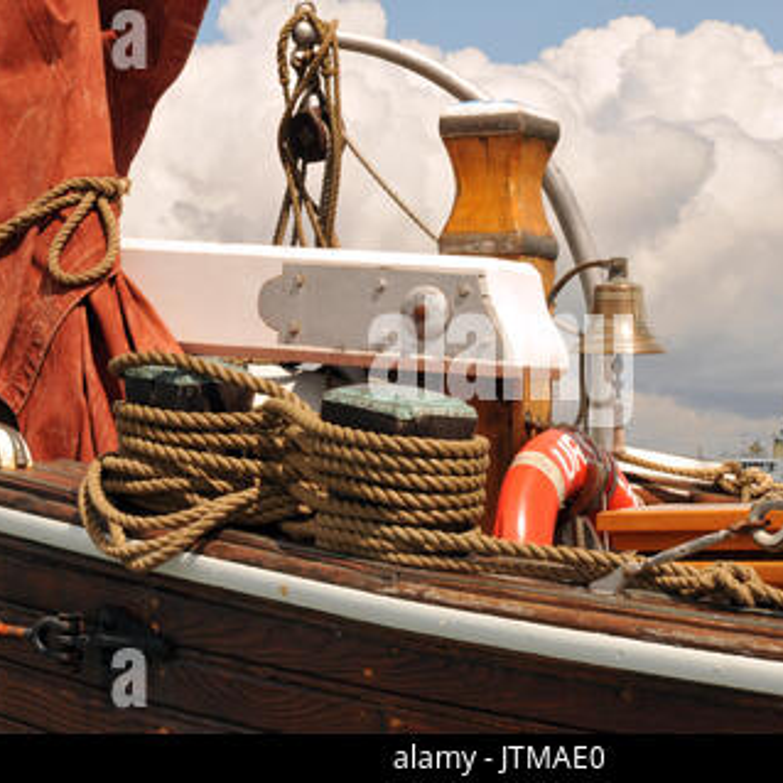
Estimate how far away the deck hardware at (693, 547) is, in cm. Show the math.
Opposite edges: (595, 592), (775, 508)
Actual size ≈ 39.8 cm
Apparent size = √((775 - 595)² + (592 - 508)²) = 199 px
Focal length ≈ 1280 px
Depth = focal length × actual size / apparent size = 1280 × 39.8 / 199 = 256.0 cm
